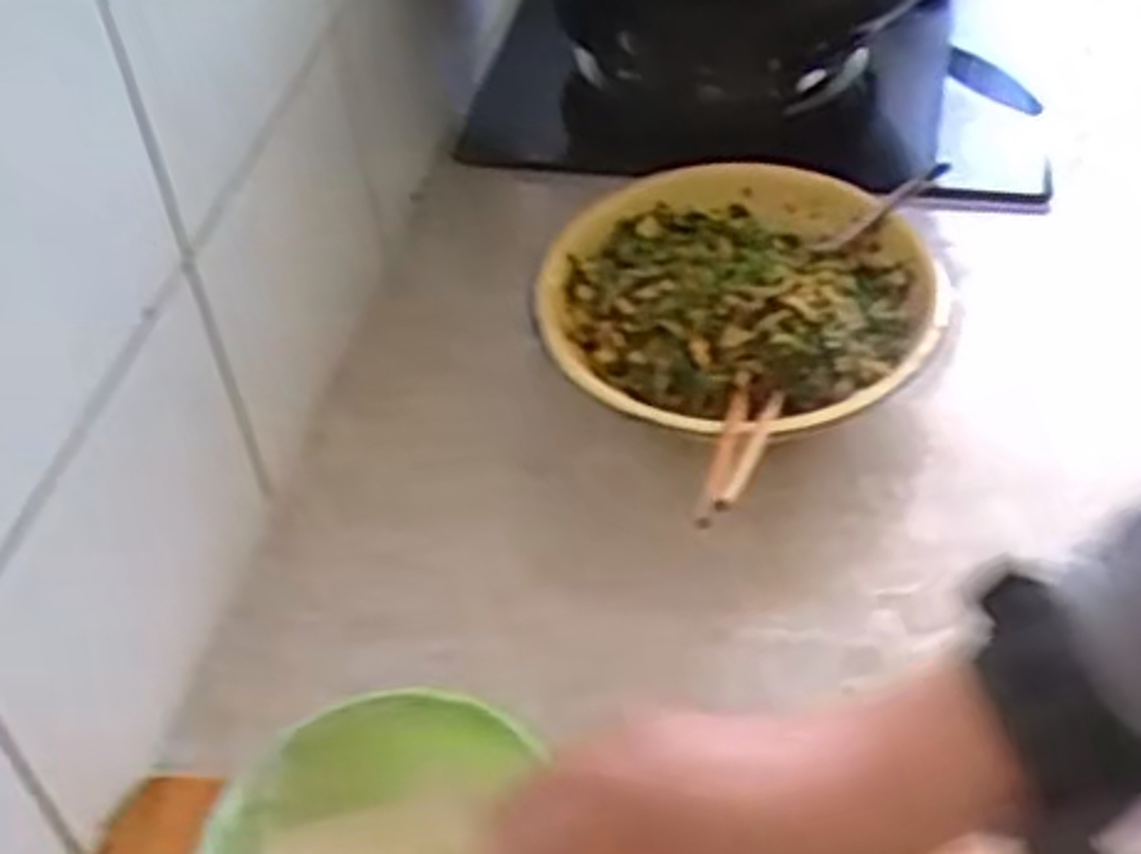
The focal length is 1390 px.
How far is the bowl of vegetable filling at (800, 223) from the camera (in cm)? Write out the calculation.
Endpoints: (533, 299), (949, 299)
Real span ≈ 23.6 cm
Apparent span = 949 − 533 = 416 px
Depth = focal length × real span / apparent span = 1390 × 23.6 / 416 = 78.9 cm
